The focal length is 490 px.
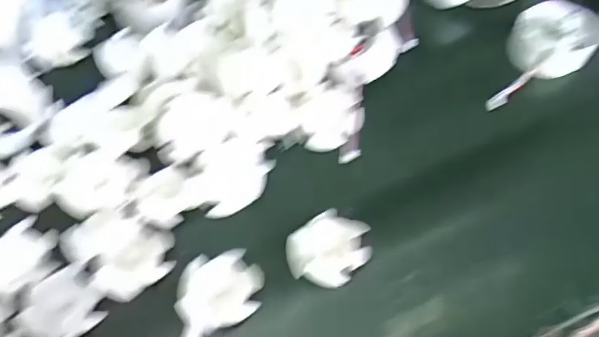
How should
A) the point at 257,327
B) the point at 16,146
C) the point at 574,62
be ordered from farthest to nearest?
the point at 574,62 > the point at 16,146 > the point at 257,327

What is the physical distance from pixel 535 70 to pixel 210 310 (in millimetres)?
286

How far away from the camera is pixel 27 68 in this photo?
0.354m

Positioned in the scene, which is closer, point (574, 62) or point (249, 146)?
point (249, 146)

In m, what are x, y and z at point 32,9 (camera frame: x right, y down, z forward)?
(-0.196, -0.117, 0.360)

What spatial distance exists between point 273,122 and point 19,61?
19.6cm

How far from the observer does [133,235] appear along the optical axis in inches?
11.11

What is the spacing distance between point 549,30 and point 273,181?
23.7 centimetres

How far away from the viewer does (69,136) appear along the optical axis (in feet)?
1.057

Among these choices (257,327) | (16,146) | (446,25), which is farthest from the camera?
(446,25)

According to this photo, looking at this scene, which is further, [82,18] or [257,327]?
[82,18]

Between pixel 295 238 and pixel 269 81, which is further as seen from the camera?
pixel 269 81

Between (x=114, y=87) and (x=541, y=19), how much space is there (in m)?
0.315

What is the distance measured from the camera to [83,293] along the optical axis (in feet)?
0.881

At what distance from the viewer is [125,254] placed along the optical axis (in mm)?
276

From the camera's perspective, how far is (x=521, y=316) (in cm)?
27.4

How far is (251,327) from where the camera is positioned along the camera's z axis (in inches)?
10.63

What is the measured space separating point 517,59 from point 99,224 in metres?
0.321

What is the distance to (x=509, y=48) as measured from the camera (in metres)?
0.382

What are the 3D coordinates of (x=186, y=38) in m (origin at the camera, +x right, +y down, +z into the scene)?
(-0.079, -0.091, 0.341)

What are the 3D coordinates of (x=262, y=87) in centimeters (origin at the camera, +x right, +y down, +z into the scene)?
(-2.4, -5.4, 32.4)

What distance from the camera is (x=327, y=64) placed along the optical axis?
0.329 meters

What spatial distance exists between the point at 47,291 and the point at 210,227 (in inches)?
3.71
